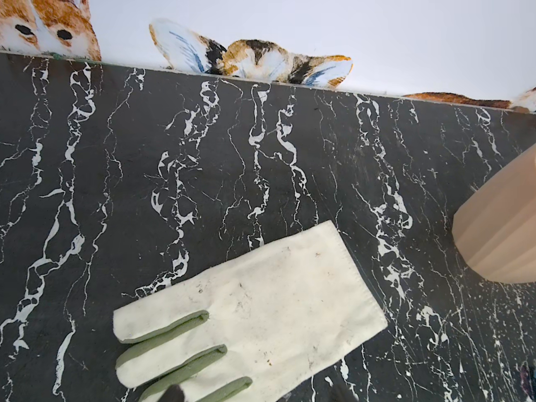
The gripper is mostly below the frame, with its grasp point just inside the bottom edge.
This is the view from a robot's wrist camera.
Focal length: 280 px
Q: Identify whether the glove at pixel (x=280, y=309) is left or right of the gripper in the image. Tell me briefly.
A: From what I can see, right.
Q: how much further forward from fingertips to the glove
I need it in centimeters. Tell me briefly.
A: Estimated 16.3 cm.
